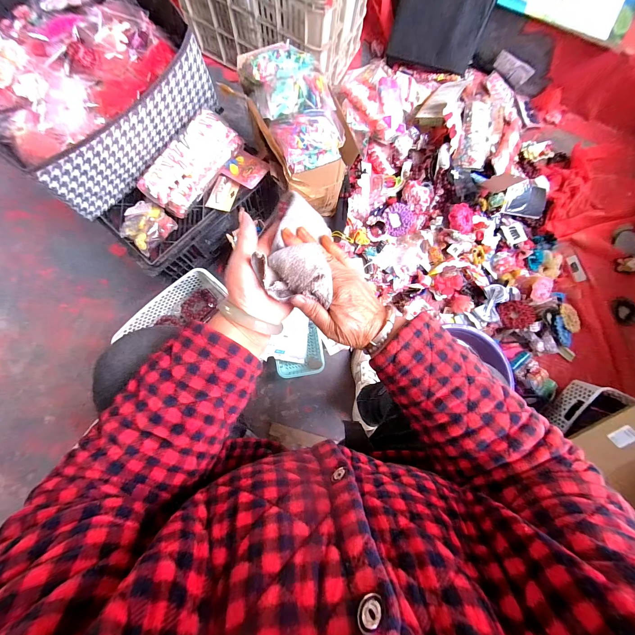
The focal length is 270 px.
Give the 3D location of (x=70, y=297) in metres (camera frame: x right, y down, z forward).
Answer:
(-0.708, -0.056, 0.773)

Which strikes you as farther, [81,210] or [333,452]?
[81,210]

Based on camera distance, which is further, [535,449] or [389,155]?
[389,155]

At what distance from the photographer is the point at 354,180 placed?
853 millimetres

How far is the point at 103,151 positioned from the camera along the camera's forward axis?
1.584 feet

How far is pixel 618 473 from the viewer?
806mm

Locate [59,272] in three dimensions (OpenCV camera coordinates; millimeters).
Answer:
(-729, -128, 760)

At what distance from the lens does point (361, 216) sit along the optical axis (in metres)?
0.842

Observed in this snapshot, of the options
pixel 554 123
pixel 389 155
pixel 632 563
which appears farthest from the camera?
pixel 554 123

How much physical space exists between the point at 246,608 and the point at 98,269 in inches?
36.47

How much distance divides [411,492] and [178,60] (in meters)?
0.742

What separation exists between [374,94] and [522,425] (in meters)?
0.958

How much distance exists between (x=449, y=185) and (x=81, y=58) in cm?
90.1

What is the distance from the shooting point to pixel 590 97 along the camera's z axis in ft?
3.140

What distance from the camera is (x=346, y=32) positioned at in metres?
0.805

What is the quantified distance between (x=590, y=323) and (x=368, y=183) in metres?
0.842

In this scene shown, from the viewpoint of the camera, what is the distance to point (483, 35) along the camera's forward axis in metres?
0.891

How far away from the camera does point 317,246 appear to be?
0.986ft

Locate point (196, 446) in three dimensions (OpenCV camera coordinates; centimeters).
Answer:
(-11.4, 12.1, 25.3)

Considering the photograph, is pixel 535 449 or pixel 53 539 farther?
pixel 535 449

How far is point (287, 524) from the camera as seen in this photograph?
184mm

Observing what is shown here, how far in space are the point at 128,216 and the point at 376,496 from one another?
2.284 feet

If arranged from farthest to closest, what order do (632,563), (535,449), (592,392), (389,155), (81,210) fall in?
1. (389,155)
2. (592,392)
3. (81,210)
4. (535,449)
5. (632,563)
